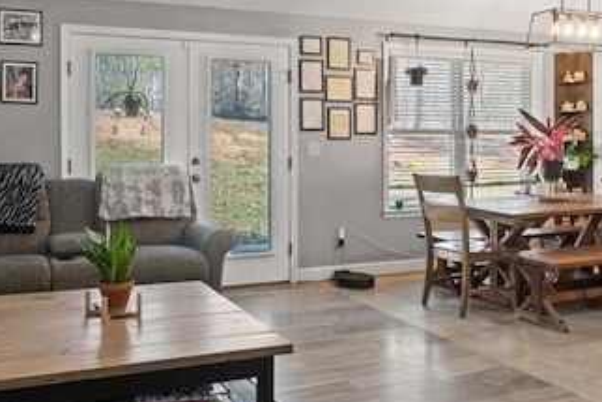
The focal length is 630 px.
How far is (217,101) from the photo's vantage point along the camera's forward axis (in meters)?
4.89

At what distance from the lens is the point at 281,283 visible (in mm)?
5229

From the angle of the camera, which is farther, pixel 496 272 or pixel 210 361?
pixel 496 272

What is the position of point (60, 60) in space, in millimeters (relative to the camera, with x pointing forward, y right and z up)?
(4293, -1728, 1008)

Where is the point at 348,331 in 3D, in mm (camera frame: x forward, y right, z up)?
(3966, 277, -800)

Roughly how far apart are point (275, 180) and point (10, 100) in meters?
2.15

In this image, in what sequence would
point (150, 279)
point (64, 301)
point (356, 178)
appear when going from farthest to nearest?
point (356, 178) > point (150, 279) > point (64, 301)

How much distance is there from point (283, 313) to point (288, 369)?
1.09 metres

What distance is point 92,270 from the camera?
351 centimetres

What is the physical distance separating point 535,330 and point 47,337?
307 centimetres

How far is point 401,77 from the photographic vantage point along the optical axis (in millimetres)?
5721

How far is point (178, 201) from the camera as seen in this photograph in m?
4.34

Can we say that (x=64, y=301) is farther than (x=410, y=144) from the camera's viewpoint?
No

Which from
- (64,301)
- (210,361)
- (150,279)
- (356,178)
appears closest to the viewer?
(210,361)

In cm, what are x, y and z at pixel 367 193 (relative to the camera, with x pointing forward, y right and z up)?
(562, 56, 7)

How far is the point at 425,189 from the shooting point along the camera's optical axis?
4496 millimetres

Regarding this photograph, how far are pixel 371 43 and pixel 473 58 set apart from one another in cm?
116

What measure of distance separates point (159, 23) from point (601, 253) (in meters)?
3.50

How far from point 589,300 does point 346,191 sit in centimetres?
198

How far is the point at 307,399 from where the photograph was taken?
2.90 meters

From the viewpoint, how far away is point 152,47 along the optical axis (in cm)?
460

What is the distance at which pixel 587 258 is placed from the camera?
4.27 m

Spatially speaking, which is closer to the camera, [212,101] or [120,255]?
[120,255]
